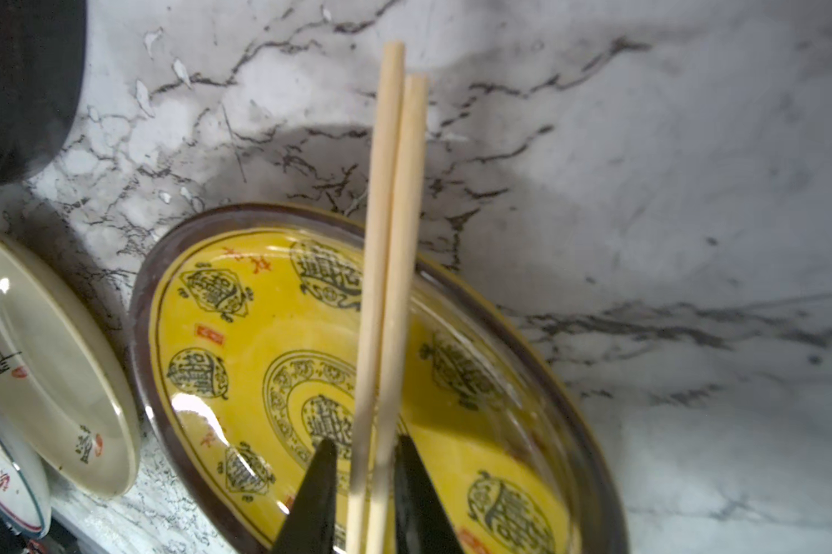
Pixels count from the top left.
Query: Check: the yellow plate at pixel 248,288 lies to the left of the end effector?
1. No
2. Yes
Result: 2.
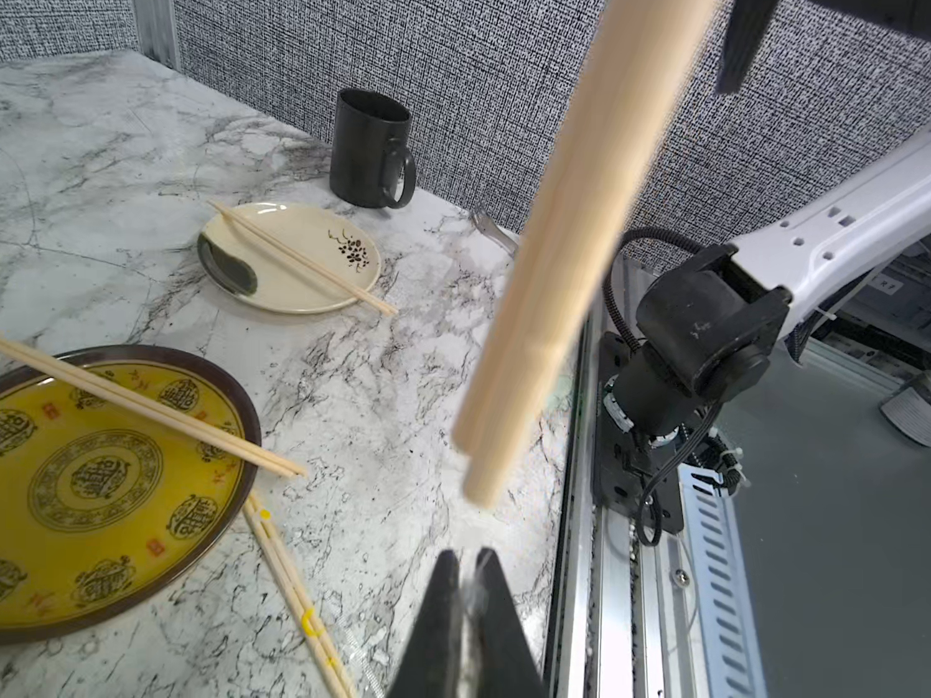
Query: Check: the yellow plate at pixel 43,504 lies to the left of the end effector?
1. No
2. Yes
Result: 2.
